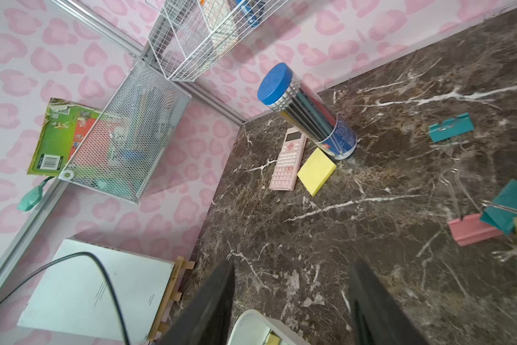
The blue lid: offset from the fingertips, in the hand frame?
Left by 18 mm; up by 12 mm; forward by 287 mm.
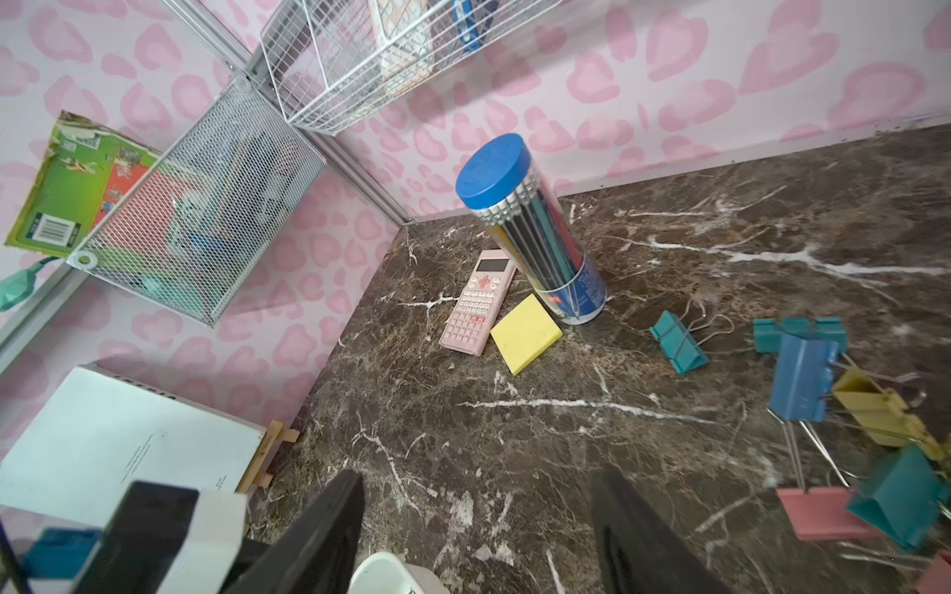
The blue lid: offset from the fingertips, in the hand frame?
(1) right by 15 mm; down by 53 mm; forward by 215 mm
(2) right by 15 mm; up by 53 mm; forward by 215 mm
2
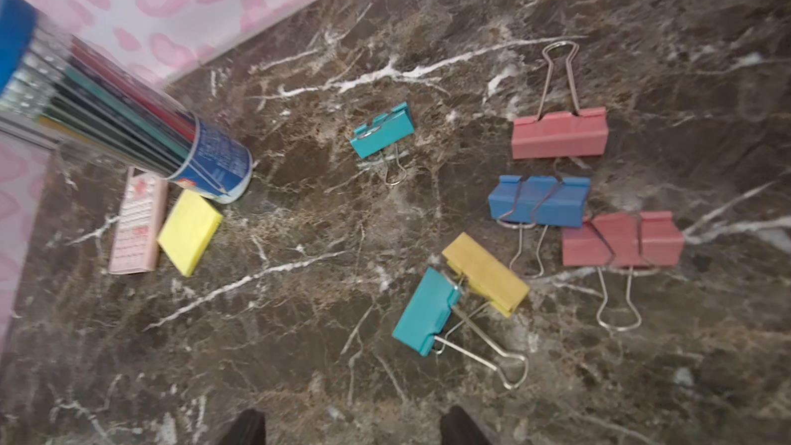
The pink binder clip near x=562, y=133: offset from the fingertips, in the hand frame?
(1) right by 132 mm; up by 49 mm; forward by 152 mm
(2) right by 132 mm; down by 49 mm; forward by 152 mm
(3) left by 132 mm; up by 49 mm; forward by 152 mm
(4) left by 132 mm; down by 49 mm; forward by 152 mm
1
